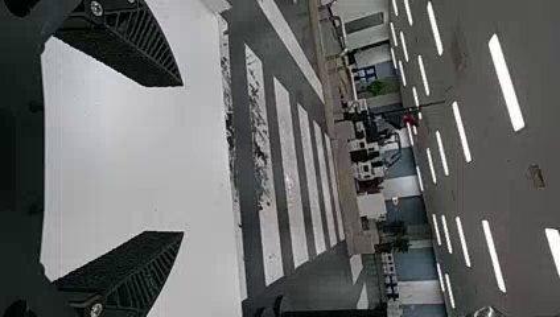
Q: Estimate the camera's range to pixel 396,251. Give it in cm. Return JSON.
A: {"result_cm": 1375}
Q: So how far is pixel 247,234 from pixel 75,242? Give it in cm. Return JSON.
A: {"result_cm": 196}
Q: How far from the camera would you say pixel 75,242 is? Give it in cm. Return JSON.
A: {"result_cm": 31}
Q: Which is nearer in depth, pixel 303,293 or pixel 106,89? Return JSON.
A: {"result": "pixel 106,89"}
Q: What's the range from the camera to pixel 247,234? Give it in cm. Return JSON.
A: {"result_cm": 221}
